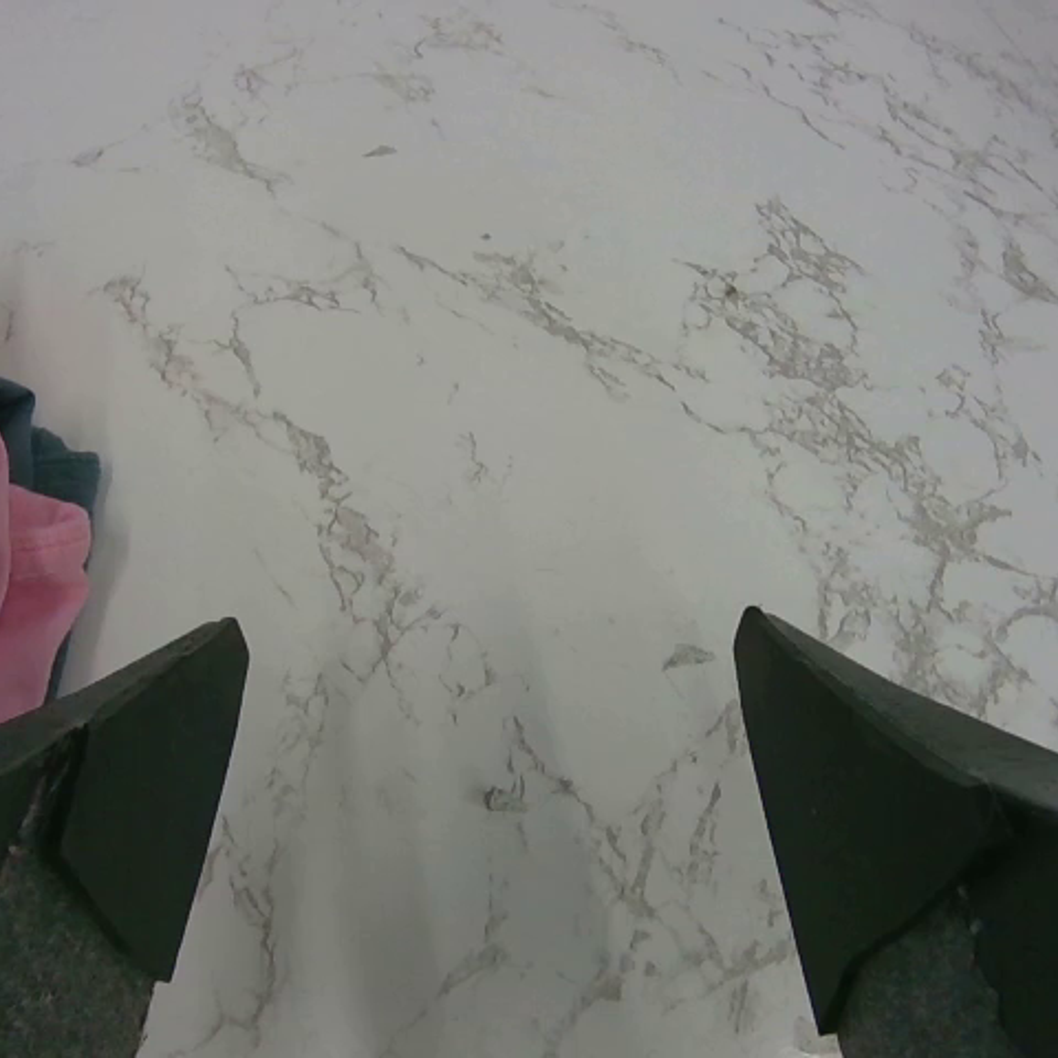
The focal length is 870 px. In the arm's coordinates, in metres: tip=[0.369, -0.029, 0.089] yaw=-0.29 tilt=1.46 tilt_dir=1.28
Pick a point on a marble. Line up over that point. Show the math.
Marble: at (497, 342)
Where the gripper would land: (488, 778)
Gap right in the picture ≈ 0.002 m
Gap up in the picture ≈ 0.143 m
Picture right, in the arm's axes = (cos(yaw), sin(yaw)) = (cos(-0.29), sin(-0.29)) = (0.958, -0.286)
Picture up, in the arm's axes = (-sin(yaw), cos(yaw)) = (0.286, 0.958)
Move = gap right * picture right + gap up * picture up = 0.002 * (0.958, -0.286) + 0.143 * (0.286, 0.958) = (0.043, 0.136) m
New position = tip + move = (0.369, -0.029) + (0.043, 0.136) = (0.412, 0.107) m
Distance to move = sqrt(0.043^2 + 0.136^2) = 0.143 m
Already lined up (within 0.02 m)? 0.143 >= 0.02, so no
